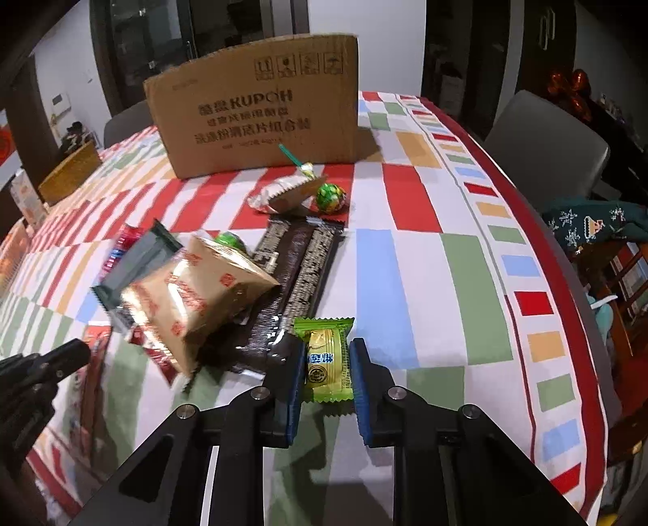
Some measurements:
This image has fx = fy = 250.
Q: Find the distance between the dark brown packet at <296, 275> and the camera. In inches, please. Just the number.
A: 6.0
Q: Please tell me the depth of the checked cloth at <425, 243> as seen from the camera. In inches, please. Just the number.
A: 7.3
Q: Which is nearer in depth, the tan packet at <195, 300> or the cardboard box at <259, 109>?
A: tan packet
Q: Which is nearer to the camera, would you say: the green-yellow candy packet at <327, 360> or point <410, 77>?
A: green-yellow candy packet at <327, 360>
Q: What distance separates the tan packet at <195, 300> from the dark brown packet at <296, 275>? In inches, please. Just the number.
A: 2.5
Q: Depth reading at point <467, 292>? In inches, please. Just the number.
A: 6.2
